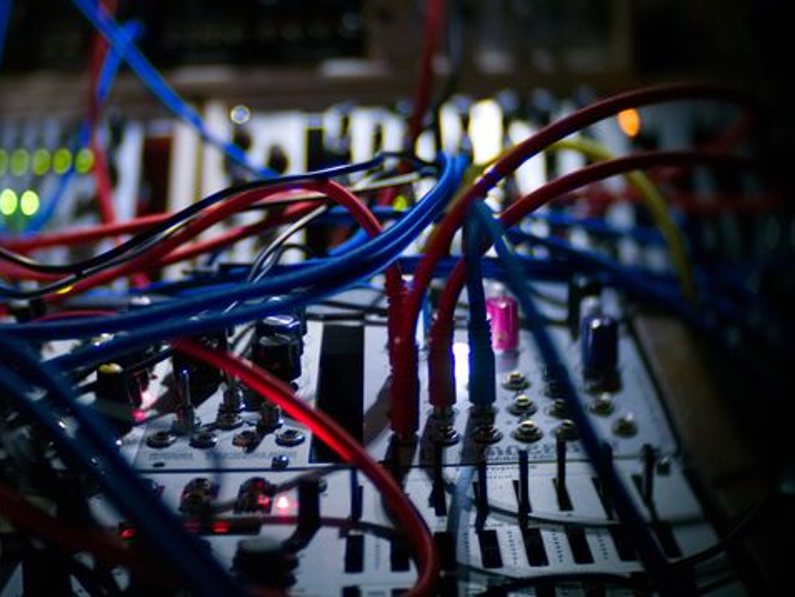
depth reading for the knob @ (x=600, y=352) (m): 0.40
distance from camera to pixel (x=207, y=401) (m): 0.39
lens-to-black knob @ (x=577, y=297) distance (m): 0.42
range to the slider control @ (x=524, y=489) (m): 0.35
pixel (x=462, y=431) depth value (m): 0.38
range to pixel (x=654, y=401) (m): 0.40
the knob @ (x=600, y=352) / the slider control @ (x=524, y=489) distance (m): 0.06
